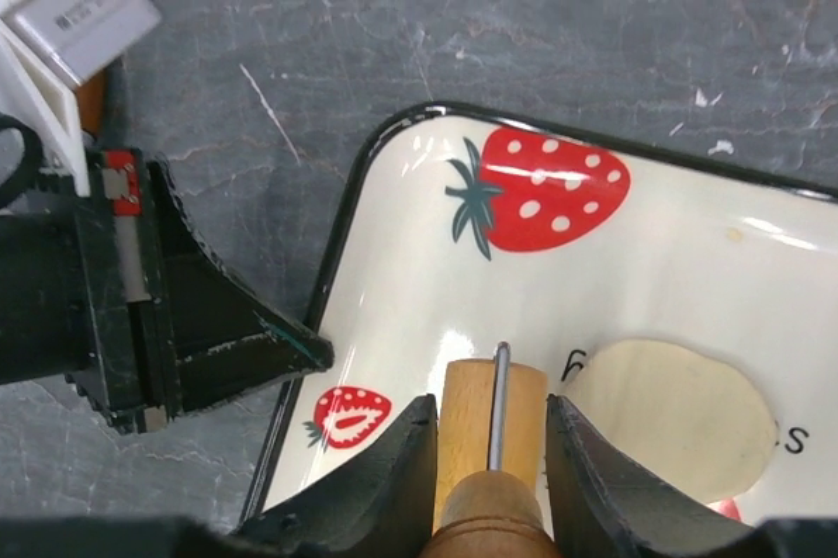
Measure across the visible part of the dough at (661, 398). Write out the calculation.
Real size: about 8.6 cm
Endpoints: (595, 354), (764, 467)
Size in the image = sqrt((764 - 595)^2 + (467 - 354)^2) = 203 px
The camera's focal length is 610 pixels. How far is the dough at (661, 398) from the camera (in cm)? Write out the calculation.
Distance from the camera = focal length * real size / size in the image = 610 * 8.6 / 203 = 25.8 cm
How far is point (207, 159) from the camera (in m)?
0.328
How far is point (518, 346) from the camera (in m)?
0.284
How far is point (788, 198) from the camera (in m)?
0.259
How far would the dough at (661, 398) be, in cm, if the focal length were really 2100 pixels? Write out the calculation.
Distance from the camera = focal length * real size / size in the image = 2100 * 8.6 / 203 = 89.0 cm
